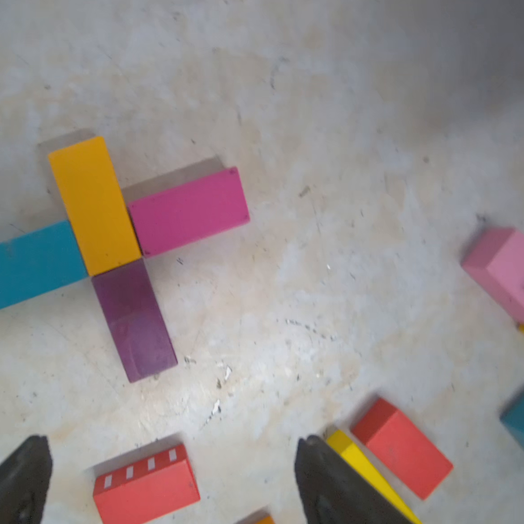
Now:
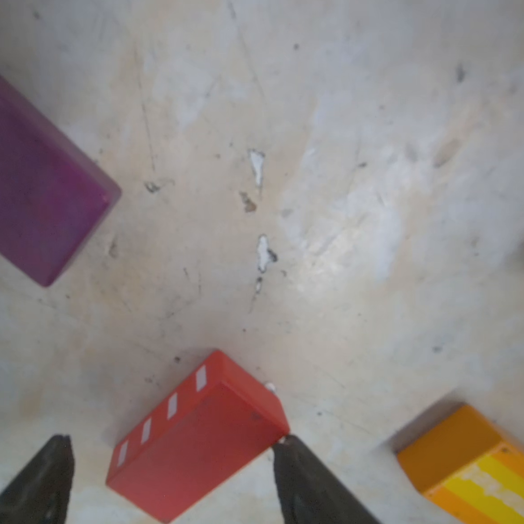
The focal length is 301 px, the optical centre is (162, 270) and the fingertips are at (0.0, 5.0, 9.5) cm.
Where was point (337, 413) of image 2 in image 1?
[216, 500]
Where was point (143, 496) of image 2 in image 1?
[109, 513]
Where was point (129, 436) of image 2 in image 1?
[112, 473]
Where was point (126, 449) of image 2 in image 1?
[111, 479]
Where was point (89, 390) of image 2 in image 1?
[102, 438]
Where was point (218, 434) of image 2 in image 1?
[168, 487]
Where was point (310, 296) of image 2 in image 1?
[226, 434]
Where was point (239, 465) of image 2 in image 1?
[176, 507]
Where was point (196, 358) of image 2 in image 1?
[168, 443]
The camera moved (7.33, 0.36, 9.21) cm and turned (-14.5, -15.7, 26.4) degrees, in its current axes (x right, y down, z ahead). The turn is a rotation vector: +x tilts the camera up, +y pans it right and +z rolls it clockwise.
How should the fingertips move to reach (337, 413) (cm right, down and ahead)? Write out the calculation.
In image 1: (216, 500)
Lens distortion: small, but non-square pixels can throw off triangulation
Depth ≈ 9.8 cm
Right of the camera ≈ 5.7 cm
Down from the camera ≈ 4.3 cm
From the fingertips = (right, down, depth) - fingertips = (5.7, 4.3, 9.8) - (0.0, 5.0, 9.5) = (5.7, -0.7, 0.3) cm
Between the fingers? no
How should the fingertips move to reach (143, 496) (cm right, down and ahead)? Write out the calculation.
In image 1: (109, 513)
Lens distortion: small, but non-square pixels can throw off triangulation
Depth ≈ 9.9 cm
Right of the camera ≈ -0.6 cm
Down from the camera ≈ 7.0 cm
From the fingertips = (right, down, depth) - fingertips = (-0.6, 7.0, 9.9) - (0.0, 5.0, 9.5) = (-0.6, 2.0, 0.4) cm
Between the fingers? no
